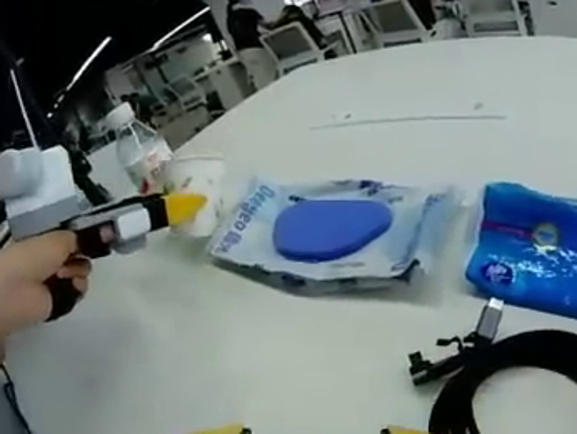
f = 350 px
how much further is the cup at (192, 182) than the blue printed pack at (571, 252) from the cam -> 16.8 centimeters
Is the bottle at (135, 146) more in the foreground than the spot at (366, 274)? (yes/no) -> No
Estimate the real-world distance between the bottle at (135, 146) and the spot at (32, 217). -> 16.8 centimeters
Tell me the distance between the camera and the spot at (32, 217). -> 22.2 centimeters
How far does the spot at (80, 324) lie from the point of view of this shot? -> 36.9 centimeters
